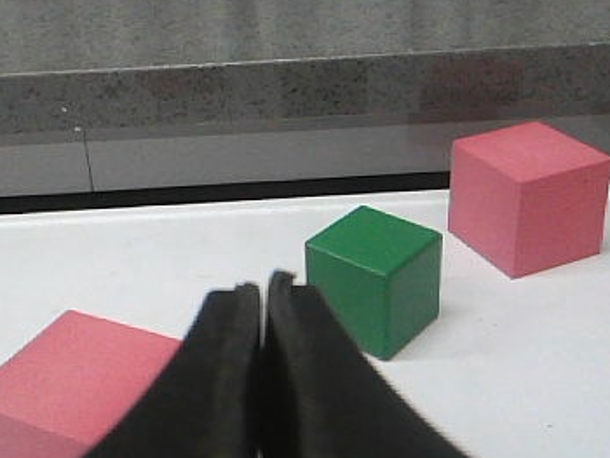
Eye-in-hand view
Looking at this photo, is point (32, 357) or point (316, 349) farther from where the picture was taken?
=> Of the pair point (32, 357) and point (316, 349), the one farther out is point (32, 357).
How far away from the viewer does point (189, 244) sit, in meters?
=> The depth of point (189, 244) is 0.514 metres.
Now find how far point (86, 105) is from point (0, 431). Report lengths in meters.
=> Point (0, 431) and point (86, 105) sit about 0.260 metres from each other.
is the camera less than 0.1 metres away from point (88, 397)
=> no
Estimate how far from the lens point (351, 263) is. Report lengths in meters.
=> Point (351, 263) is at a depth of 0.403 metres.
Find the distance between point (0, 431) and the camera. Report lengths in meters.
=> Seen from the camera, point (0, 431) lies at a depth of 0.306 metres.
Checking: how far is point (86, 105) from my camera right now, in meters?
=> In this image, the depth of point (86, 105) is roughly 0.519 metres.
